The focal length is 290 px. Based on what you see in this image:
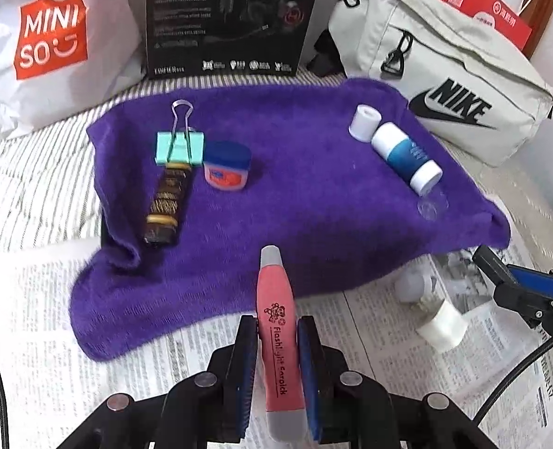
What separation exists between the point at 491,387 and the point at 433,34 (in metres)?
0.404

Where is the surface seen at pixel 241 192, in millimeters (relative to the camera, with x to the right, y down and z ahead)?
(-27, -25, 226)

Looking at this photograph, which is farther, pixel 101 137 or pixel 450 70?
pixel 450 70

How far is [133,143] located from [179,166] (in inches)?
2.17

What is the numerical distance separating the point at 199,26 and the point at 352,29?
0.209 metres

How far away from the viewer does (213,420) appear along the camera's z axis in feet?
0.201

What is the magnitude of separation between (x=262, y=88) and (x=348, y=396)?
0.287m

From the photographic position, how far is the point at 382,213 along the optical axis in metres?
0.239

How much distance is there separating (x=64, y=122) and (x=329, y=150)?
31.5 centimetres

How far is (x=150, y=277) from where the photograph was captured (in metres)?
0.167

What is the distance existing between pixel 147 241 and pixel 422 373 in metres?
0.212

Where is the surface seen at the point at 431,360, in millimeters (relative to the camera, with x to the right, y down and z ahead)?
(115, 97, 170)

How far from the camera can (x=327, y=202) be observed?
0.772 feet

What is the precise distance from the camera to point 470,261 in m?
0.234

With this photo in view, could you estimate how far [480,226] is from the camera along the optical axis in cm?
22.1

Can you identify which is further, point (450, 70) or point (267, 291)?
point (450, 70)

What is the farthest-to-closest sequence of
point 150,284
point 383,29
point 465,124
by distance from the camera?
point 465,124 > point 383,29 > point 150,284

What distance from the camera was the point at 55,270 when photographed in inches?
6.35

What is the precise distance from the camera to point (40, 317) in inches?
5.49

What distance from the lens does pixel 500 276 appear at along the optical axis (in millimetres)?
154

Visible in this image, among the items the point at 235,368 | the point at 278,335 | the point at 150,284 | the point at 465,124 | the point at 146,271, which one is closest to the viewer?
the point at 235,368

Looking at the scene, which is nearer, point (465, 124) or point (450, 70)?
point (450, 70)

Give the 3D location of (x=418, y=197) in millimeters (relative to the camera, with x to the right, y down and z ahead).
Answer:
(143, -29, 264)
